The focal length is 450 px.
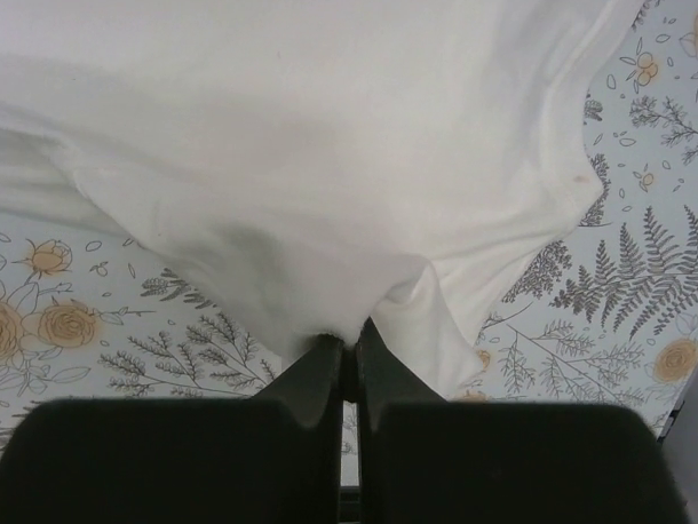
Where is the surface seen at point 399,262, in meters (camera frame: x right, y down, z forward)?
(0.028, 0.000, 0.245)

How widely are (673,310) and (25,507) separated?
39.6 centimetres

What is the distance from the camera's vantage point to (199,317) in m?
0.254

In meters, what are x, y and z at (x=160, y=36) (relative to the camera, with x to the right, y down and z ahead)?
(-0.084, -0.101, 0.200)

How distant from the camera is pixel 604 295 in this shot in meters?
0.308

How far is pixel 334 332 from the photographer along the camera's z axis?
0.121 metres

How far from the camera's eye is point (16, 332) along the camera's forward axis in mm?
236

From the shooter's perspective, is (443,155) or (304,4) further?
(443,155)

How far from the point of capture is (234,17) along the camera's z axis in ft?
0.669

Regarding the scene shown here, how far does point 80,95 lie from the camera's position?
0.200 metres

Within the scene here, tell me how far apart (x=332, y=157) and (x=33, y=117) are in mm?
135

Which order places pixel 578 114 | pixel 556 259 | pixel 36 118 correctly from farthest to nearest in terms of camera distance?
pixel 556 259 > pixel 578 114 > pixel 36 118

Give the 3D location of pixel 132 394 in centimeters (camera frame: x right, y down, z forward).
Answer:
(-12.7, 7.7, 26.3)

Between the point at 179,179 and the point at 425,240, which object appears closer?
the point at 179,179

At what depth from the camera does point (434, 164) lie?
24.5 cm

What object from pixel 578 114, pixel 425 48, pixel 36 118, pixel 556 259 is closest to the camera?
pixel 36 118

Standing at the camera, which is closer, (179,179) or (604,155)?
(179,179)

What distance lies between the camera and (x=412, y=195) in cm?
24.8

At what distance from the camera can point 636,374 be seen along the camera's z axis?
34.3cm

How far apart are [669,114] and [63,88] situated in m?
0.328

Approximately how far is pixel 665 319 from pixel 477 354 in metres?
0.152

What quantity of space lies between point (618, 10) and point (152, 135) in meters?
0.250

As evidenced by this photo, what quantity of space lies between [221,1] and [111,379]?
208mm
